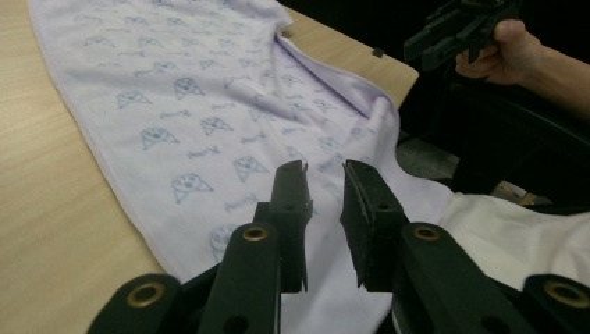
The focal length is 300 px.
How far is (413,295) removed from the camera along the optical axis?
0.064 m

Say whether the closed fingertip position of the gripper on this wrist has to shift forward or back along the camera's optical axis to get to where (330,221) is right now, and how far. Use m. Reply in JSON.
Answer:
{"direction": "forward", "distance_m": 0.126}

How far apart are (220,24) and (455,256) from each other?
0.497 m

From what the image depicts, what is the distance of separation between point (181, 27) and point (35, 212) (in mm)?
329

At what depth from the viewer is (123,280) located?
0.169 metres

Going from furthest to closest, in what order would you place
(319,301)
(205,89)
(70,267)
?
(205,89) → (319,301) → (70,267)

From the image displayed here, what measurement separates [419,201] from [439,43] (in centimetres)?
17.8

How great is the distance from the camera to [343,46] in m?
0.566

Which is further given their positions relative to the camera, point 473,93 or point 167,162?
point 473,93

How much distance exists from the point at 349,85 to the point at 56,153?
31.8cm

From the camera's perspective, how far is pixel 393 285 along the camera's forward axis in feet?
0.247

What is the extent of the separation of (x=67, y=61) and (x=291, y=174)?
0.313 meters

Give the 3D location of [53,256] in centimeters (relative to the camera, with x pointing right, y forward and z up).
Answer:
(-13.5, 16.7, -5.1)

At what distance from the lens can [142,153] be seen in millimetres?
239

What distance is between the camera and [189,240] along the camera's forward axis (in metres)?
0.198

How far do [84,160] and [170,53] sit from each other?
0.639 ft

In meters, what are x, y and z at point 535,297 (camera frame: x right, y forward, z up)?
(0.044, 0.054, -0.024)

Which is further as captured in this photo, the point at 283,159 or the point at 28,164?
the point at 283,159

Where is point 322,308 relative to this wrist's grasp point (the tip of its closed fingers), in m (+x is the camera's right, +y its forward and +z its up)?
(0.008, 0.082, -0.085)

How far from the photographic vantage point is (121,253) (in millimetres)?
180

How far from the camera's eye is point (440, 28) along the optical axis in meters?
0.348

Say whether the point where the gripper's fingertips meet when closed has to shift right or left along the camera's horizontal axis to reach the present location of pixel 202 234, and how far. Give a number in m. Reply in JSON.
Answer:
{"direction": "left", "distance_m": 0.072}

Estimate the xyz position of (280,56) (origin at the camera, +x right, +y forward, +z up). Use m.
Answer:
(-0.019, 0.436, 0.160)

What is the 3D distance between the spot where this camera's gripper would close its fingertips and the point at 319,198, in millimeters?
142

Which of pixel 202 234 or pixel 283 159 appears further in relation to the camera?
pixel 283 159

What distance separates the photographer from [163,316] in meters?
0.050

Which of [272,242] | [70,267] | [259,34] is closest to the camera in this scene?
[272,242]
